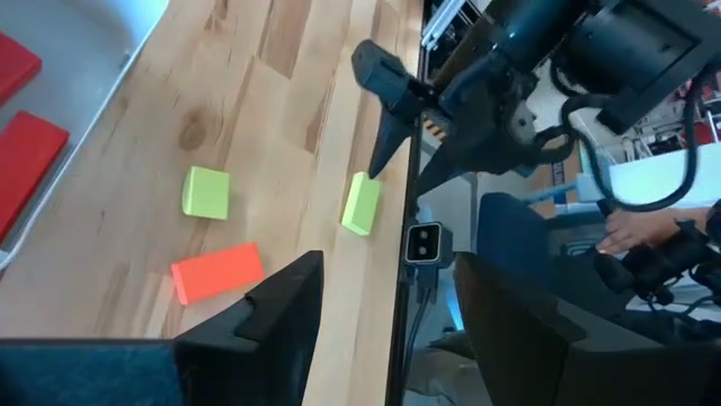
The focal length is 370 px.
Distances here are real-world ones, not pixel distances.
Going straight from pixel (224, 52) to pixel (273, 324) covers 31.7 cm.
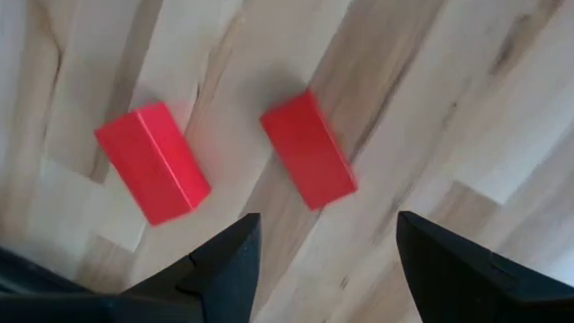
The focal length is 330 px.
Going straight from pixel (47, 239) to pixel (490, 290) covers 28.4 cm.
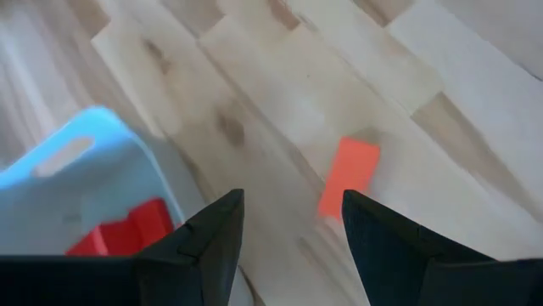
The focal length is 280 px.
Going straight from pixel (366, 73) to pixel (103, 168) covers 25.1 cm.
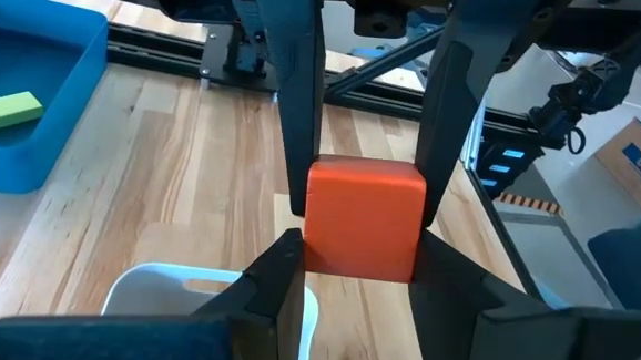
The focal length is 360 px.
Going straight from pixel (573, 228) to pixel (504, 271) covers 204.9 cm.
